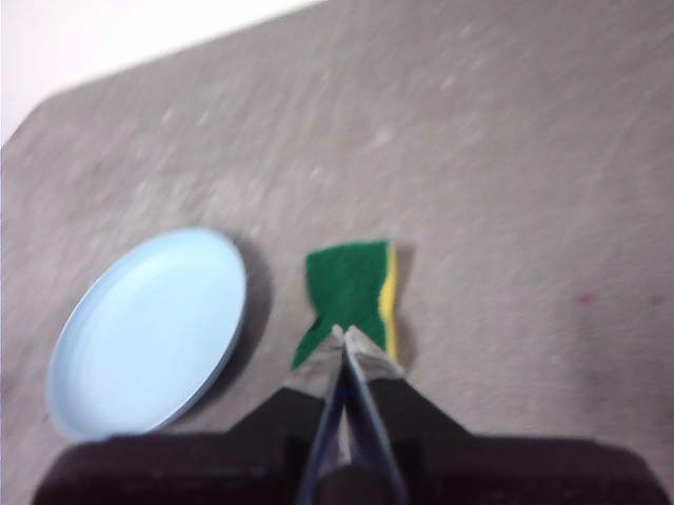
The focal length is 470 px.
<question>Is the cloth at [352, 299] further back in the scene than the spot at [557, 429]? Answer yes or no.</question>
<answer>Yes</answer>
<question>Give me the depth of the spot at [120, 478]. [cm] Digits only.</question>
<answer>5.2</answer>
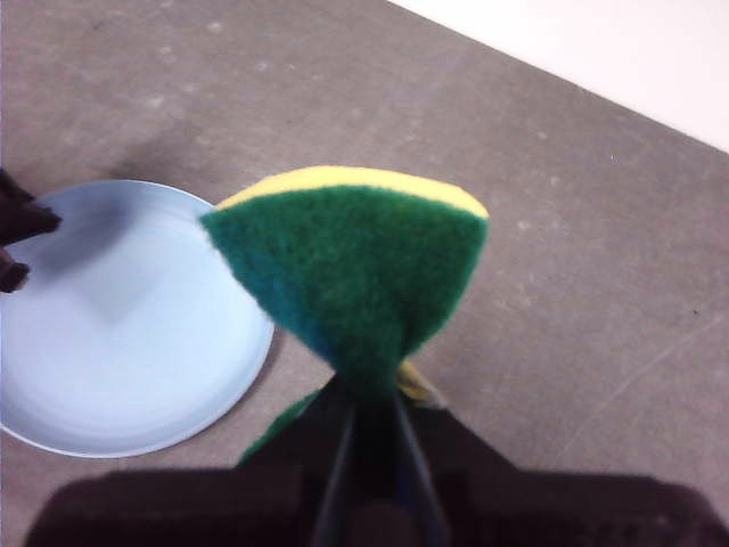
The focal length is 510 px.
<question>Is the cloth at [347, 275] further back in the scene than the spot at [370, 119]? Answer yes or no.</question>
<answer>No</answer>
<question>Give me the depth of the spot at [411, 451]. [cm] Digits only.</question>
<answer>8.6</answer>
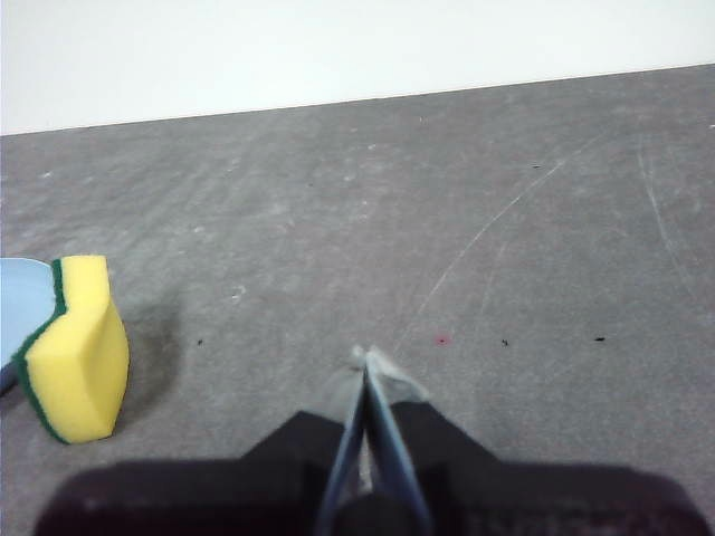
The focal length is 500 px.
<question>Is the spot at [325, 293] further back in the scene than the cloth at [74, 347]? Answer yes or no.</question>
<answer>Yes</answer>
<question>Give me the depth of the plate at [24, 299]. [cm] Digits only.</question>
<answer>39.1</answer>
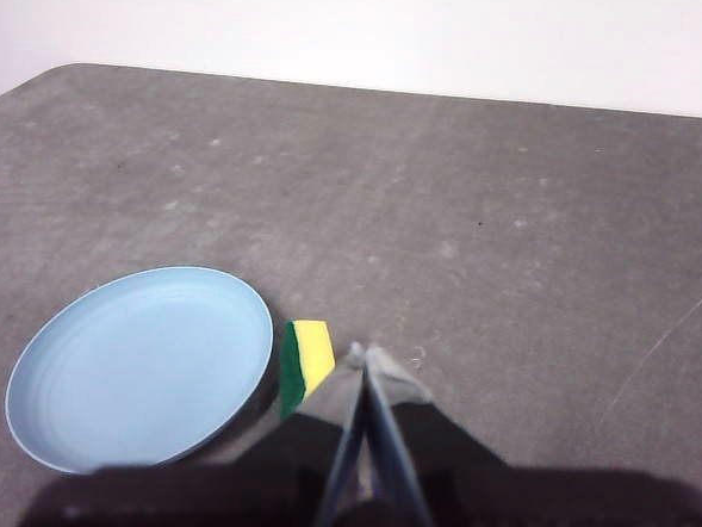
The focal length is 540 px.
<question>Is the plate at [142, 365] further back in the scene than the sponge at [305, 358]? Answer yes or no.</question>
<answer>Yes</answer>
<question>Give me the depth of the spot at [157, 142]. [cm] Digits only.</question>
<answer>73.3</answer>
